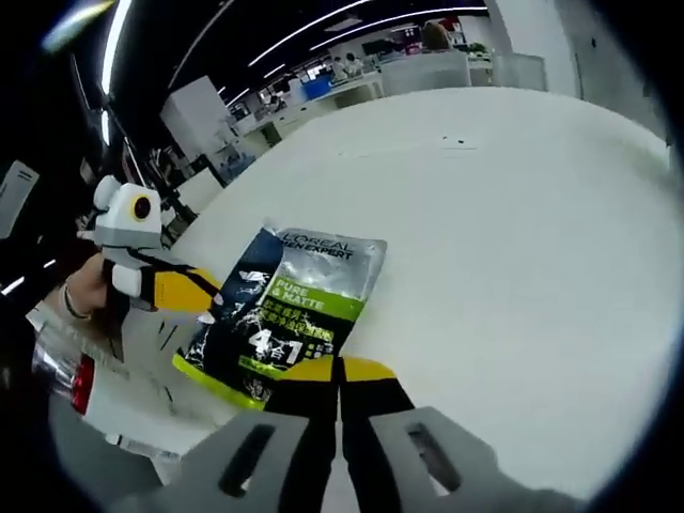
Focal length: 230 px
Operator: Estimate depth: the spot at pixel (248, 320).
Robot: Maybe 15.0cm.
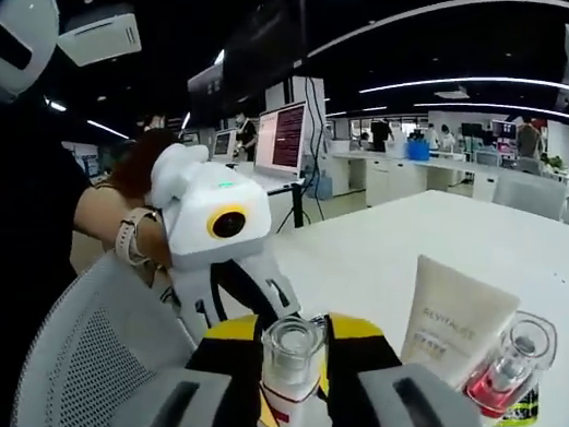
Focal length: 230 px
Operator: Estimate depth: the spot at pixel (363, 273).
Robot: Maybe 41.3cm.
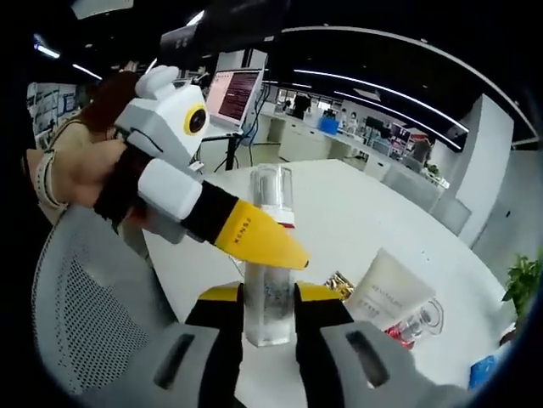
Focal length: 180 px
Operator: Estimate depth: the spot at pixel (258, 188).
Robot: Maybe 11.5cm.
